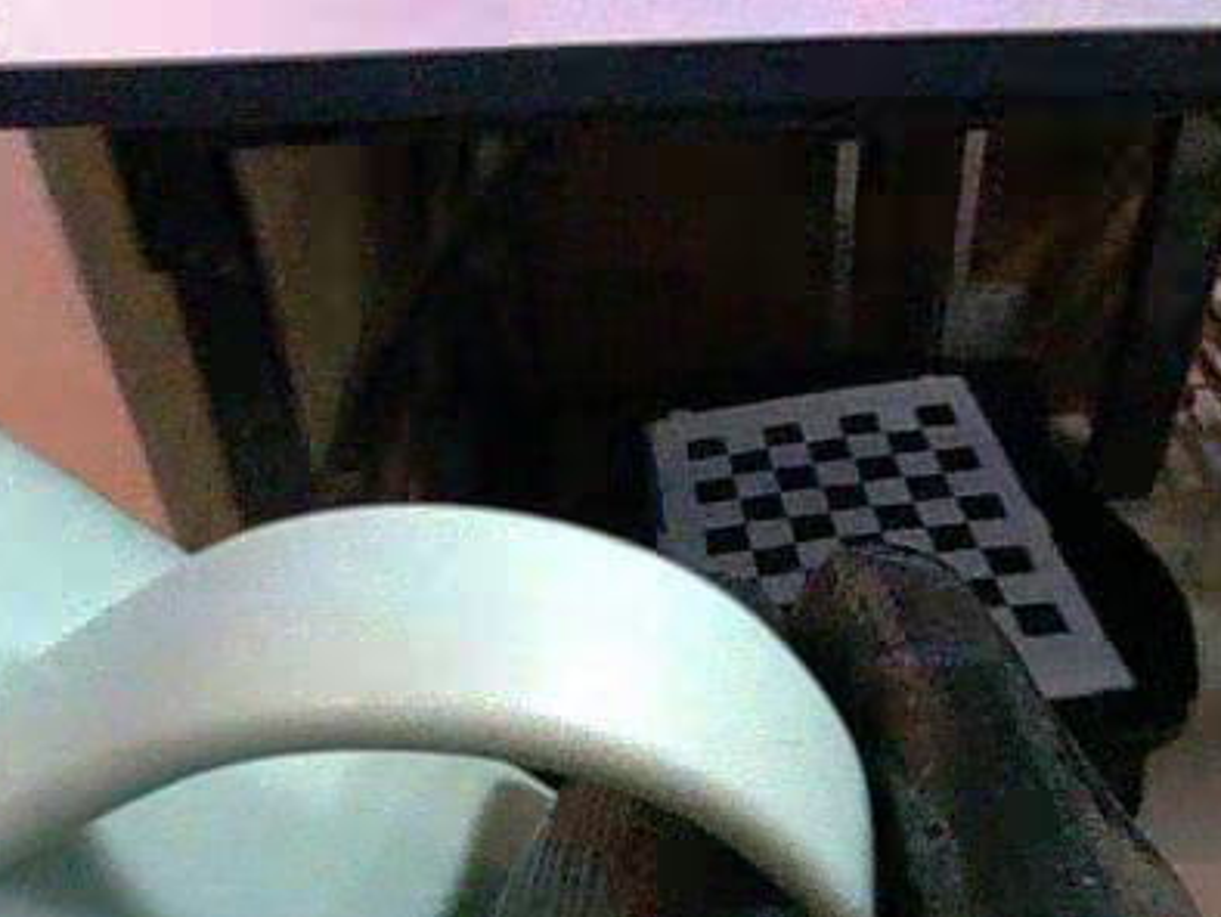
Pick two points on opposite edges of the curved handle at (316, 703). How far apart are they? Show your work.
Real span: about 5.3 cm
Opposite edges: (10, 674), (852, 754)
Span in pixels = sqrt((852 - 10)^2 + (754 - 674)^2) = 846 px
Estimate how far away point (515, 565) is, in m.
0.07
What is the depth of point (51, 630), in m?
0.09
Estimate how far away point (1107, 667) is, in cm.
78.6
